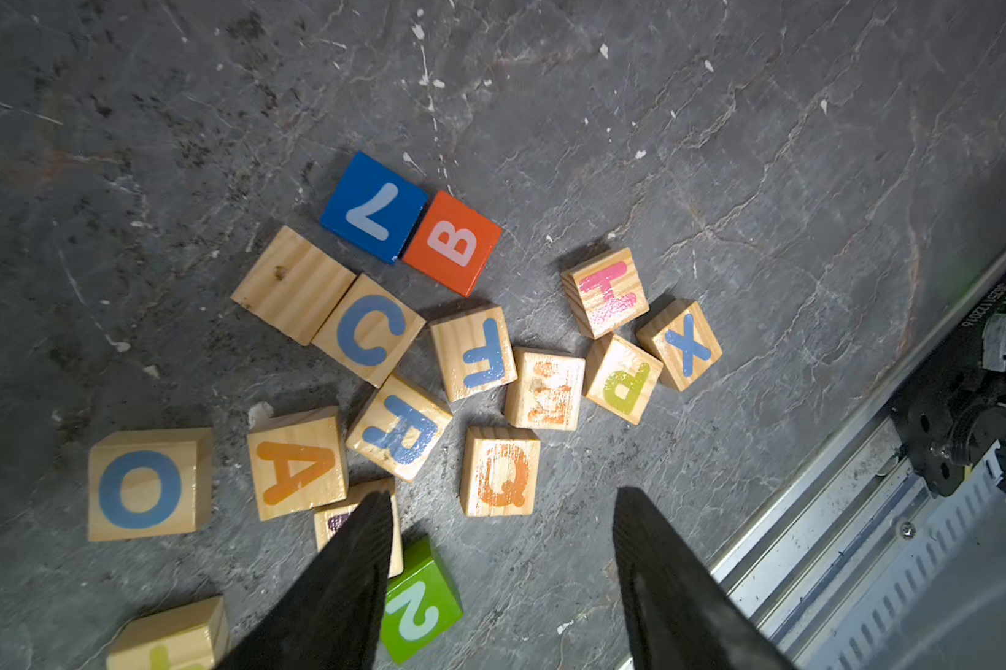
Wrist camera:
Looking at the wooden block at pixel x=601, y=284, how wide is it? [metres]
0.032 metres.
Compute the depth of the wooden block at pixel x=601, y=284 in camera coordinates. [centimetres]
17.9 centimetres.
